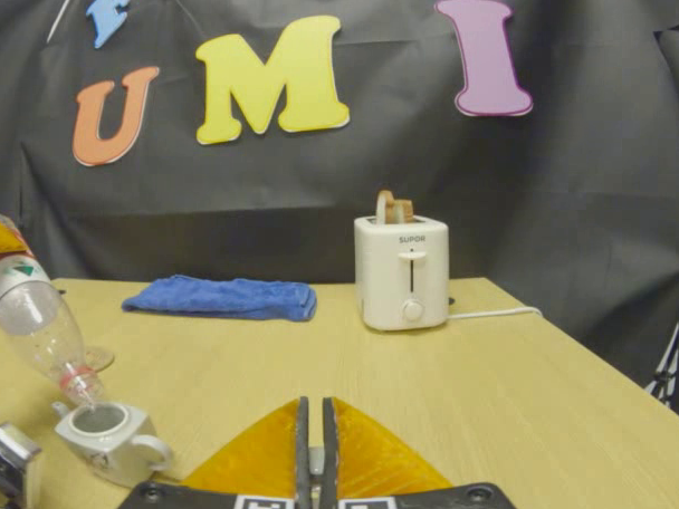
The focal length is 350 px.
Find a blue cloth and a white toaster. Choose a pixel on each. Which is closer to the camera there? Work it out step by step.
Blue cloth: at (181, 296), depth ≈ 61.2 cm
White toaster: at (400, 249), depth ≈ 45.3 cm
Comparison: 45.3 < 61.2
Closer: white toaster
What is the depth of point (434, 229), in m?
0.45
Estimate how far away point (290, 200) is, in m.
0.71
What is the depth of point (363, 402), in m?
0.31
